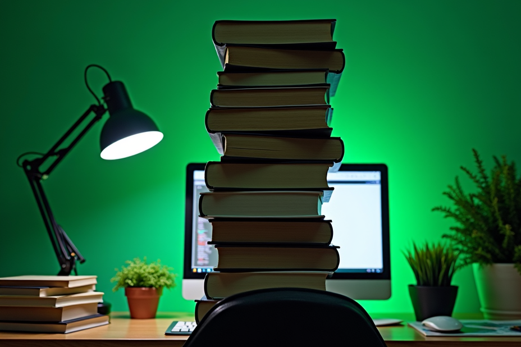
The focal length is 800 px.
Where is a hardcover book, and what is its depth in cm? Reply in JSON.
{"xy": [271, 231], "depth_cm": 156.2}
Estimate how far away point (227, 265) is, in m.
1.563
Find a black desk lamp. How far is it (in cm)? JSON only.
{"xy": [113, 147], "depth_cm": 212.0}
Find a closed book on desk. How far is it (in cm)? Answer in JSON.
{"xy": [260, 281], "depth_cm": 154.3}
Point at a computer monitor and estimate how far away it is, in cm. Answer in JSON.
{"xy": [347, 223], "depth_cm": 213.8}
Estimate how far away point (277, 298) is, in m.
1.186
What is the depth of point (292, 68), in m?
1.599
